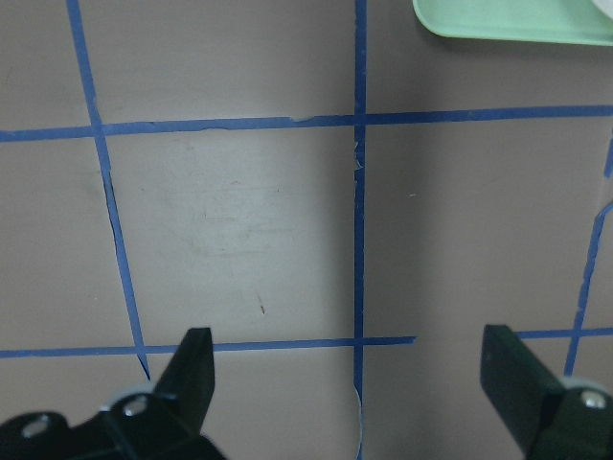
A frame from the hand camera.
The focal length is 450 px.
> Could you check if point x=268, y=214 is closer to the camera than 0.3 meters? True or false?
false
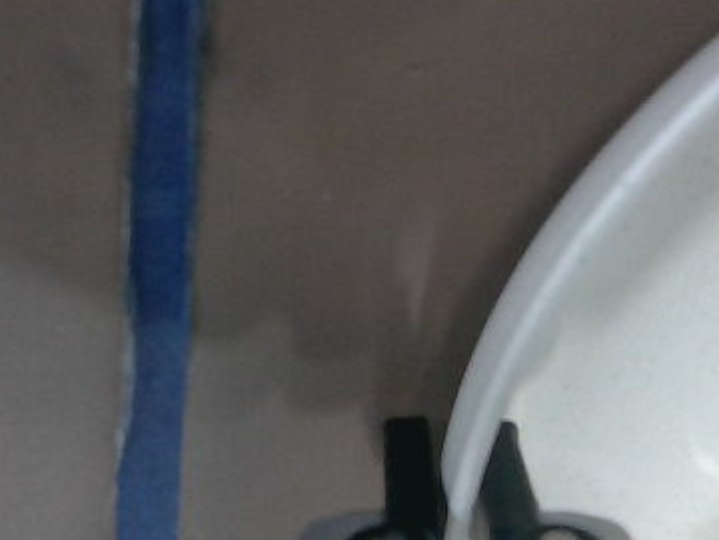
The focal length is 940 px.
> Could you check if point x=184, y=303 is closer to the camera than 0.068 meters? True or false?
false
